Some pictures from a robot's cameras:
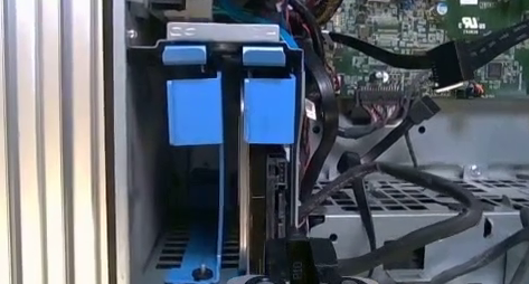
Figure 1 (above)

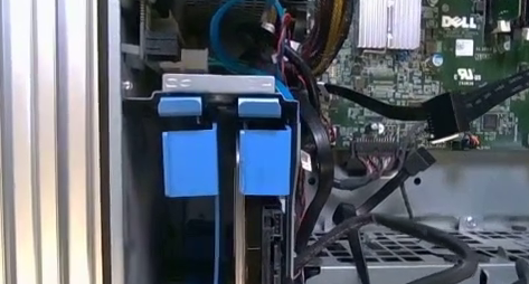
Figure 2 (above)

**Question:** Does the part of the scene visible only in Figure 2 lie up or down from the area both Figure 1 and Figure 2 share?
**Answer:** up

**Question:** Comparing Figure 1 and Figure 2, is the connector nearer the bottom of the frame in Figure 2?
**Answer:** yes

